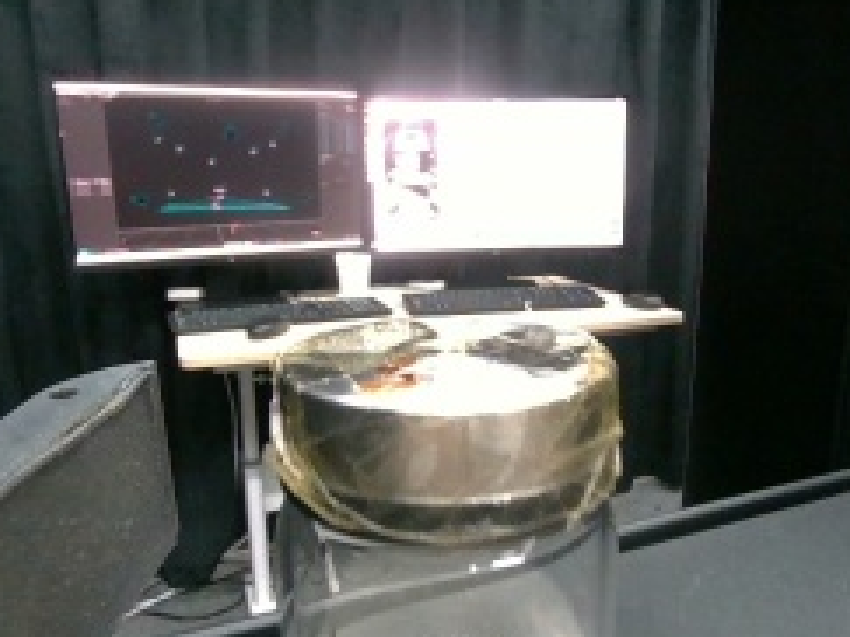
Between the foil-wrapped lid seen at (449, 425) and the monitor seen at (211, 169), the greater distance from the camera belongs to the monitor.
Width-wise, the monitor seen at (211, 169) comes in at 369 mm.
